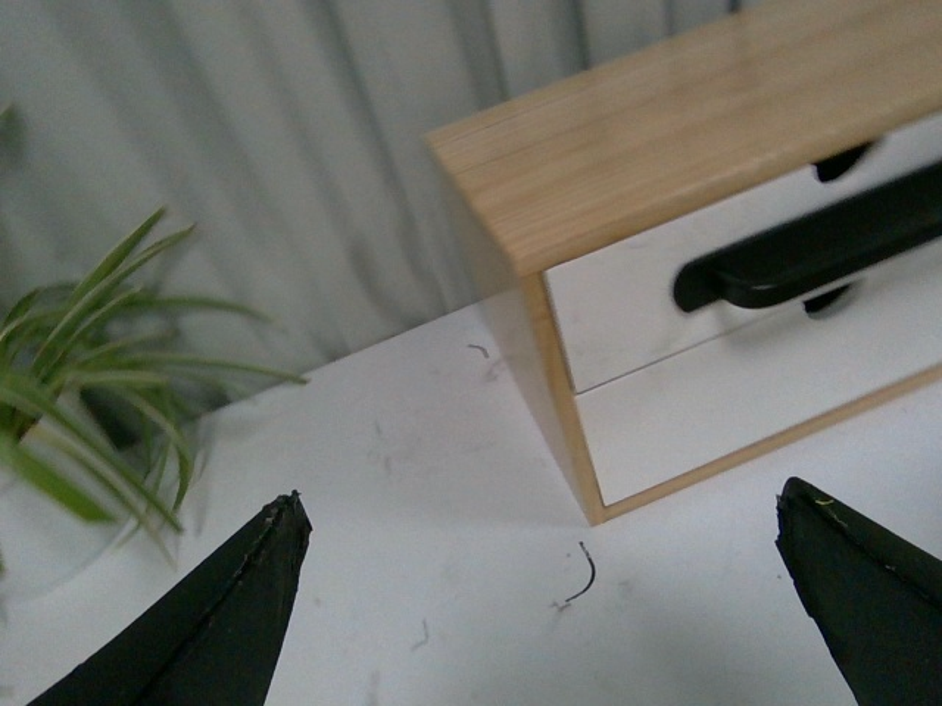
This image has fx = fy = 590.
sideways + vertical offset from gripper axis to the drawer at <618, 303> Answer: right by 6.4 centimetres; down by 5.0 centimetres
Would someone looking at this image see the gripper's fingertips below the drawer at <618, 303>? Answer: yes
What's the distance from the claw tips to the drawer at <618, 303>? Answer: 20.4 centimetres
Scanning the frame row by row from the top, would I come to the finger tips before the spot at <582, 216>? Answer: no
